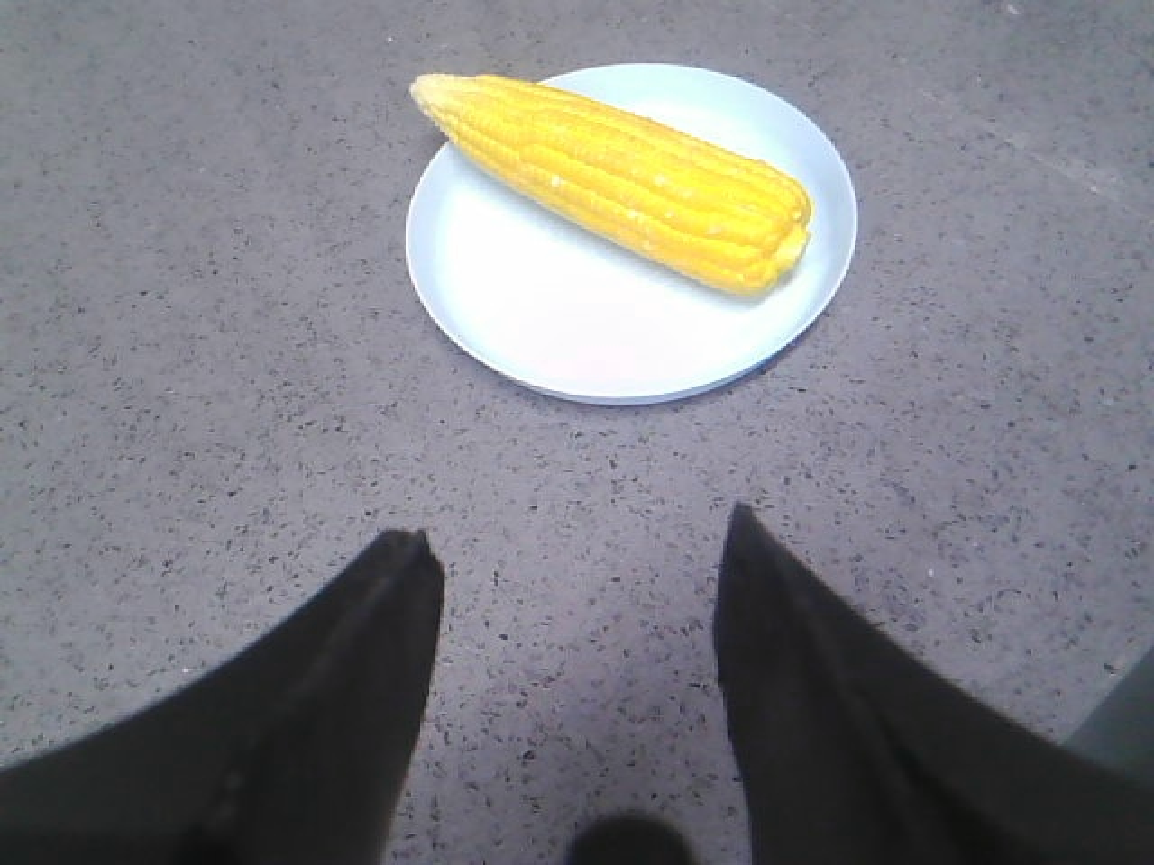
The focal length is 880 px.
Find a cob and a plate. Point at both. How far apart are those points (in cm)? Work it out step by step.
Cob: at (698, 208), depth ≈ 32.9 cm
Plate: at (586, 323), depth ≈ 35.3 cm
Offset across the image ≈ 5.8 cm
Depth offset = 35.3 - 32.9 = 2.4 cm
Distance = sqrt(offset across the image^2 + depth offset^2) = sqrt(5.8^2 + 2.4^2) = 6.3 cm
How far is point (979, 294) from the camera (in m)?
0.348
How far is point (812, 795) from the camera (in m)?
0.088
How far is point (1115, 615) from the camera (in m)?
0.277
